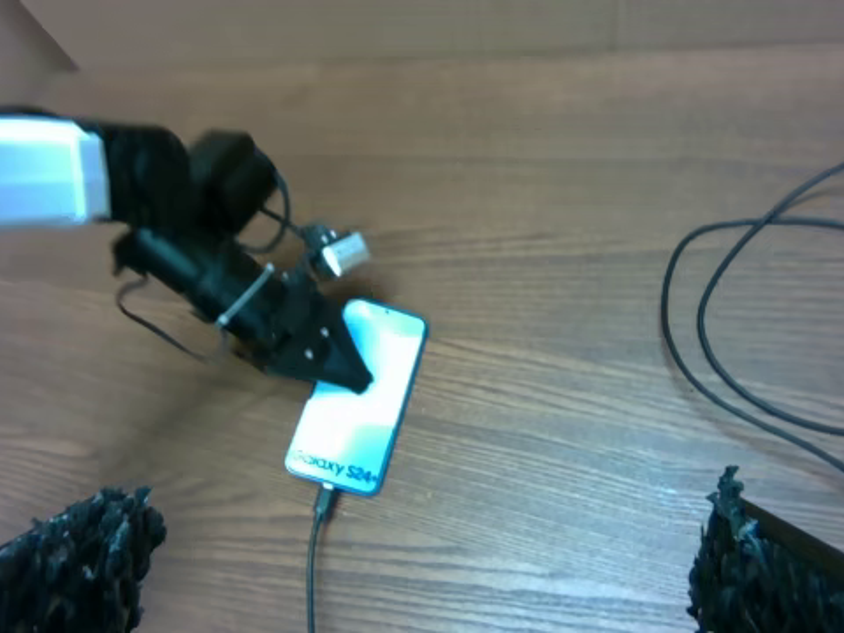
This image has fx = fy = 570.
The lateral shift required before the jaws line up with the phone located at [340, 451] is 7.5 centimeters to the left.
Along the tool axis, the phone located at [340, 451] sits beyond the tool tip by 29.9 centimeters.
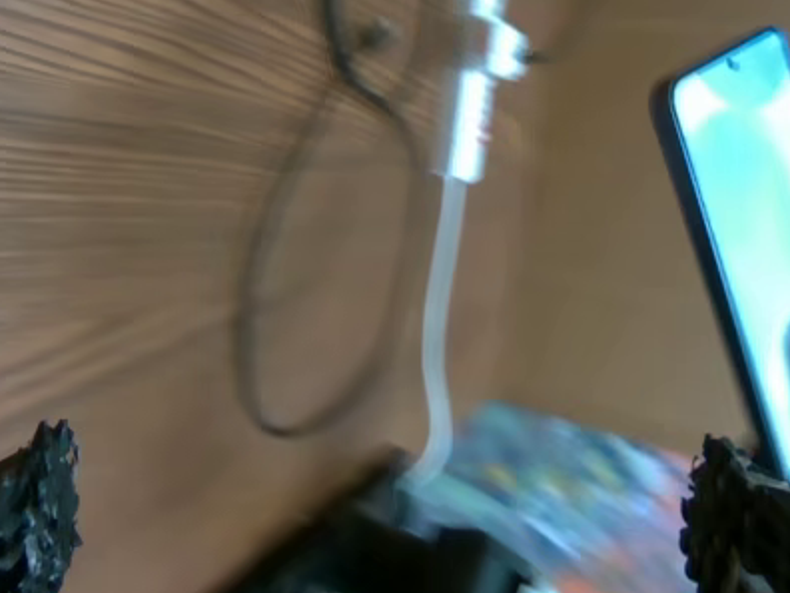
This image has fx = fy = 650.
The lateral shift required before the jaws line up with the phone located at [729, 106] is 10.8 centimeters to the right.
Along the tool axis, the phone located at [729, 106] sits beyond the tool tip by 13.3 centimeters.
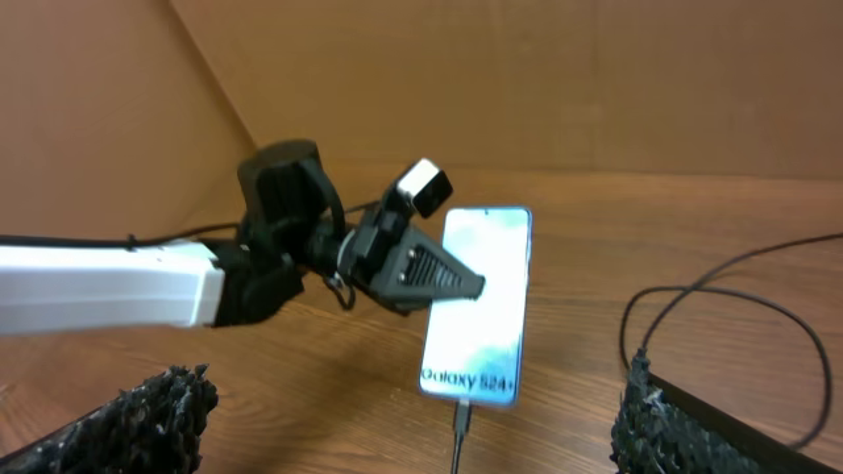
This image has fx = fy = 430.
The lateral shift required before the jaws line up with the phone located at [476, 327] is 4.2 centimeters to the right.
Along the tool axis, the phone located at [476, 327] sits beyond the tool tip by 18.9 centimeters.
